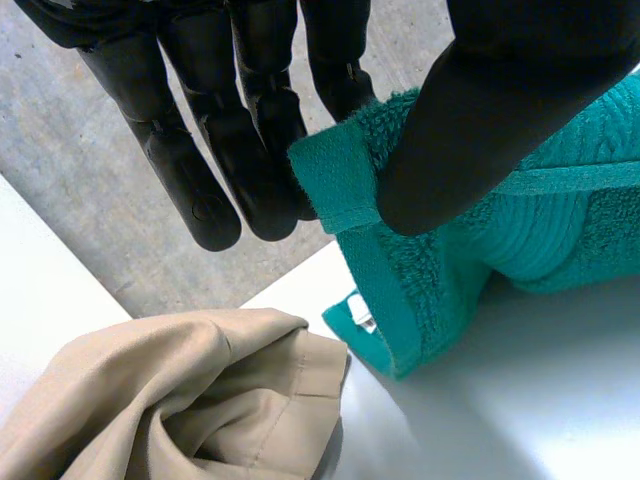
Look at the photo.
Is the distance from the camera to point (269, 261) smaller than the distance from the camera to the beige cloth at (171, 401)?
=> no
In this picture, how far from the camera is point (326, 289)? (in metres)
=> 0.484 metres
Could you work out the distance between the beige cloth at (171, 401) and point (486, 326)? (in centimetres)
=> 18.8 centimetres
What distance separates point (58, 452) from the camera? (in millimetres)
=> 170 millimetres
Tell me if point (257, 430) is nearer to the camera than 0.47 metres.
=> yes
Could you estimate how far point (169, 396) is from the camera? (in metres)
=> 0.177 metres
